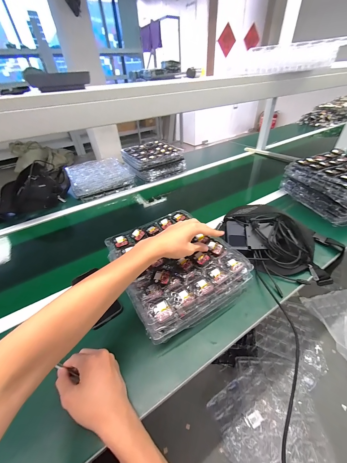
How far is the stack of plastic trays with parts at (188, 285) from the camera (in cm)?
49.4
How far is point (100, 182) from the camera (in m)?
0.972
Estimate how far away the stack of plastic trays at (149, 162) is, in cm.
107.2
